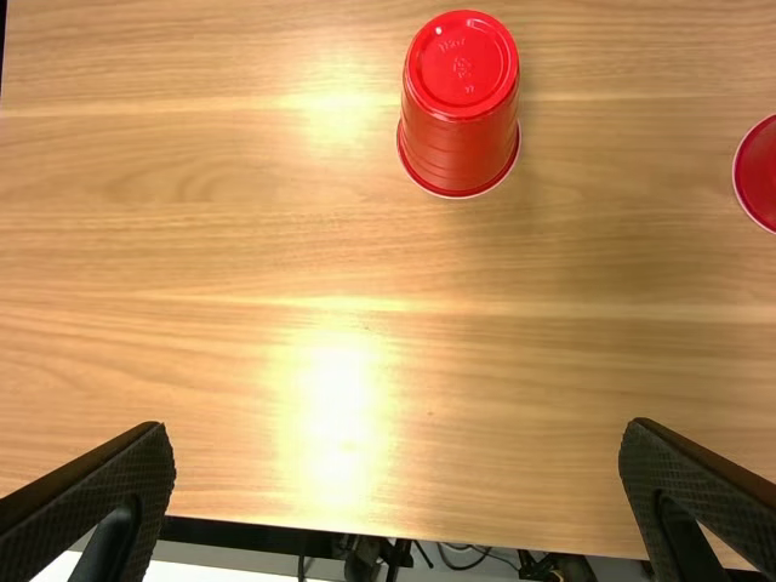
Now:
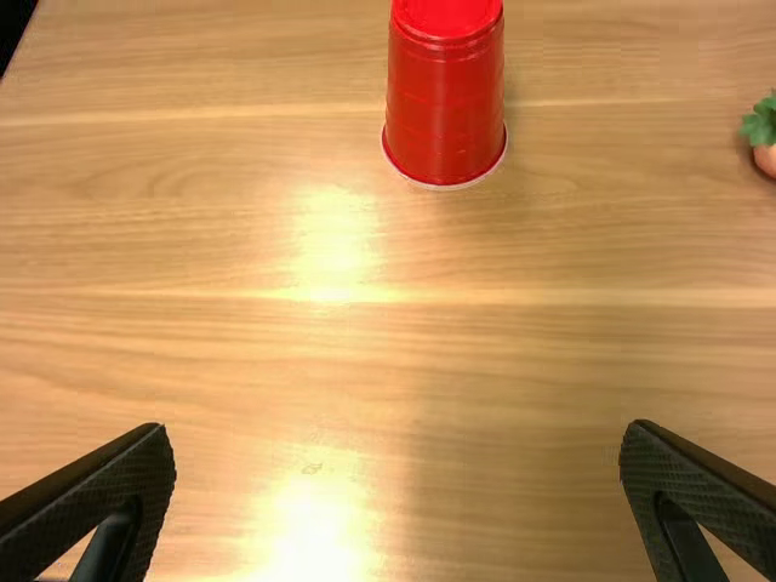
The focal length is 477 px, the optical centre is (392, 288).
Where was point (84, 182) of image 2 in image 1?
[114, 184]
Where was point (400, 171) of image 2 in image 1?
[415, 180]
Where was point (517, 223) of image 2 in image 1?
[522, 236]
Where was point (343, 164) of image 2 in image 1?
[359, 168]
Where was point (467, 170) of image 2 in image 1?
[478, 183]
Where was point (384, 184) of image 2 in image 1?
[399, 192]
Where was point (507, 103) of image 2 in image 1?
[522, 98]
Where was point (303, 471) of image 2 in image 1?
[340, 449]
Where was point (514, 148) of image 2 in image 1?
[526, 153]
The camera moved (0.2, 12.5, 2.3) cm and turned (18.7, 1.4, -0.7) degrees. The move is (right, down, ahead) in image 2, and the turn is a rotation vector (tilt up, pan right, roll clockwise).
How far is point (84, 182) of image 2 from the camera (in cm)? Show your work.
In image 1: (114, 184)
Lens distortion: small
With the camera's turn undone = (114, 184) rotated by (-18.7, -1.4, 0.7) degrees = (104, 338)
Parallax in y = 338 - 182 = 156 px
Pixels from centre = 338 - 288 = 50 px
Depth = (focal length · move down - pixels from centre · move ahead) / parallax = (477 · 12.5 - 50 · 2.3) / 156 = (5962.5 - 115) / 156 = 5847.5 / 156 = 37.5 cm
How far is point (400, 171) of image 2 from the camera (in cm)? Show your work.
In image 1: (415, 180)
Lens distortion: small
With the camera's turn undone = (415, 180) rotated by (-18.7, -1.4, 0.7) degrees = (403, 338)
Parallax in y = 338 - 171 = 167 px
Pixels from centre = 338 - 288 = 50 px
Depth = (focal length · move down - pixels from centre · move ahead) / parallax = (477 · 12.5 - 50 · 2.3) / 167 = (5962.5 - 115) / 167 = 5847.5 / 167 = 35.0 cm
